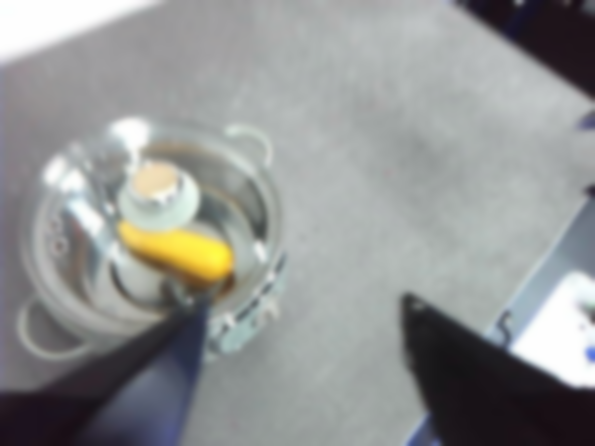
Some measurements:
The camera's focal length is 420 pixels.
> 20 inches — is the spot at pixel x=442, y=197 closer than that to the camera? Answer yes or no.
no
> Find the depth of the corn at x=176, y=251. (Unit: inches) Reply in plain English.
In camera coordinates, the corn at x=176, y=251 has a depth of 18 inches.
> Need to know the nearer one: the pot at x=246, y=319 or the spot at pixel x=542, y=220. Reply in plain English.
Between the pot at x=246, y=319 and the spot at pixel x=542, y=220, the lens is nearest to the pot at x=246, y=319.
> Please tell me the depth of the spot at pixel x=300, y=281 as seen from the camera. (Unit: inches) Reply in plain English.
Relative to the camera, the spot at pixel x=300, y=281 sits at a depth of 22 inches.
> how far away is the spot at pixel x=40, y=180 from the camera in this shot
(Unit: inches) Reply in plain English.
The distance from the camera to the spot at pixel x=40, y=180 is 16 inches.
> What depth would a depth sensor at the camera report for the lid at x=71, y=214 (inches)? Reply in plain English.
The depth of the lid at x=71, y=214 is 17 inches.
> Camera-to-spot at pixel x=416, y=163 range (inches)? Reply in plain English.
The spot at pixel x=416, y=163 lies at roughly 27 inches from the camera.
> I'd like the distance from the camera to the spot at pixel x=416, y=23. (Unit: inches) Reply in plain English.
The camera sees the spot at pixel x=416, y=23 at a depth of 34 inches.
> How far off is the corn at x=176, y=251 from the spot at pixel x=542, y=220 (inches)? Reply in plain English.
distance from the spot at pixel x=542, y=220 to the corn at x=176, y=251 is roughly 21 inches
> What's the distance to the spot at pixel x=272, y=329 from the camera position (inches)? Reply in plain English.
The distance between the lens and the spot at pixel x=272, y=329 is 20 inches.
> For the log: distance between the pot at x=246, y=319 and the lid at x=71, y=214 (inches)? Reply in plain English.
The distance from the pot at x=246, y=319 to the lid at x=71, y=214 is 8 inches.
